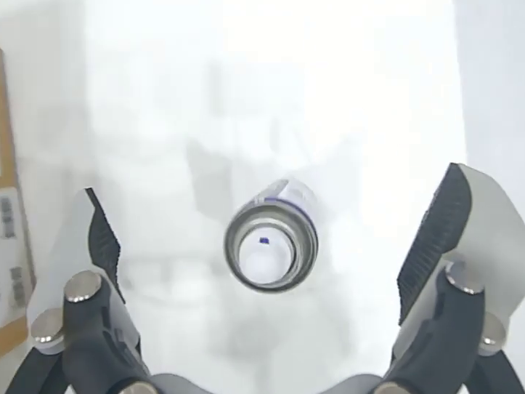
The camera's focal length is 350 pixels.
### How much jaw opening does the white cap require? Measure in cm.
2 centimetres, roughly.

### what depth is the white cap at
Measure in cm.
Maybe 14 centimetres.

